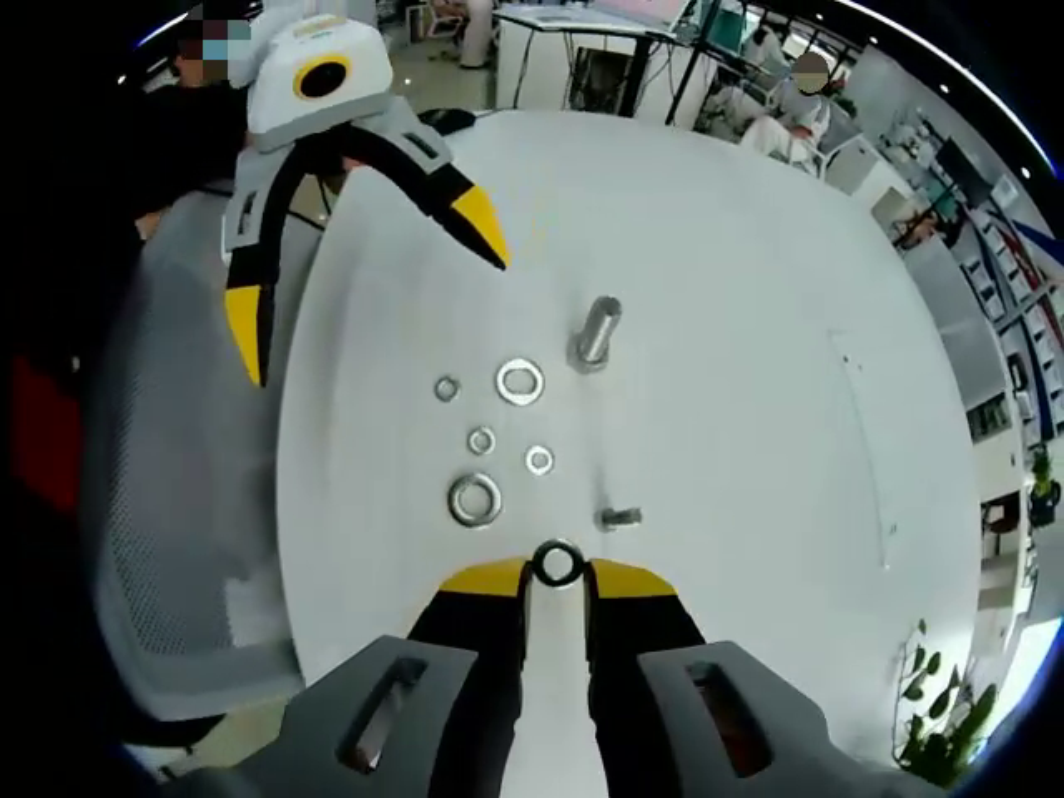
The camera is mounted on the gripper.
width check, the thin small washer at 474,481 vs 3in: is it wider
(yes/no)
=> No
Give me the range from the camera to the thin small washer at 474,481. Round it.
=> It's roughly 9in from the lens.
